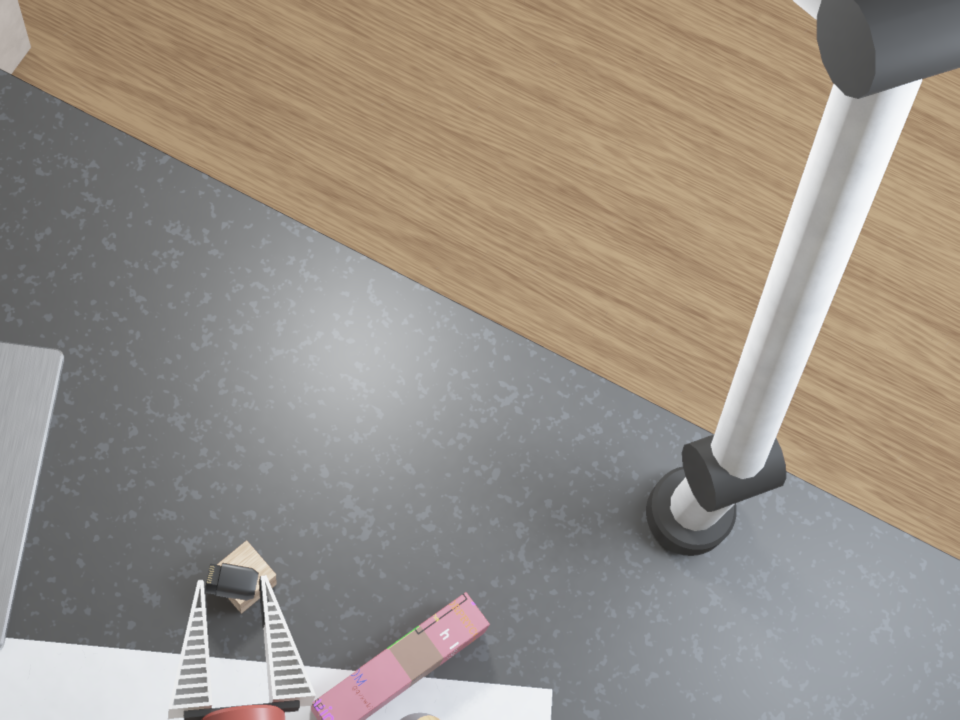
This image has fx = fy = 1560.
<question>Where along the depth axis is the plug seen at (232, 581), counting from the camera?</question>
<answer>Approx. 1.28 meters.</answer>
<question>Which has the larger distance to the camera, point (944, 302) or the box seen at (403, 663)?</question>
<answer>Point (944, 302).</answer>
<question>How do point (294, 336) and point (781, 31) compare, which is closer to the camera?</question>
<answer>Point (294, 336).</answer>
<question>What's the depth to point (57, 351)?</question>
<answer>Approx. 1.57 meters.</answer>
<question>How far does the camera sit from point (482, 633)?</question>
<answer>Approx. 1.52 meters.</answer>
<question>What's the depth to point (307, 265)?</question>
<answer>Approx. 1.64 meters.</answer>
<question>Straight-line distance, point (294, 336) to the plug seen at (232, 581)?</question>
<answer>Approx. 0.39 meters.</answer>
